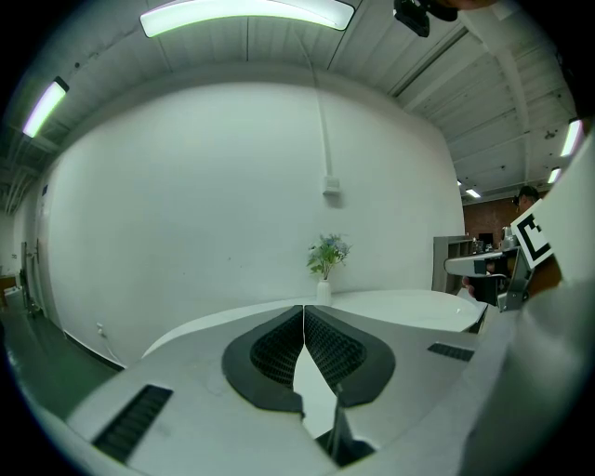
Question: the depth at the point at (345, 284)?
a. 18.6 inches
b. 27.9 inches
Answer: b

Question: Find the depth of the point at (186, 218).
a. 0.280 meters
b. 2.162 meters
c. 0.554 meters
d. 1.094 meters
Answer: c

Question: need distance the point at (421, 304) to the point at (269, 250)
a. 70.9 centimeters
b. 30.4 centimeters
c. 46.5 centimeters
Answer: a

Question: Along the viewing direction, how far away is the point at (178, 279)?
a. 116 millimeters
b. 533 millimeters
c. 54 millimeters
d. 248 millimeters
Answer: b

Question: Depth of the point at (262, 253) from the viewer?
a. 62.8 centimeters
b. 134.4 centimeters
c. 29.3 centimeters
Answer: a

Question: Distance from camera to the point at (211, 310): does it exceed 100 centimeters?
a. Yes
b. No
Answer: b

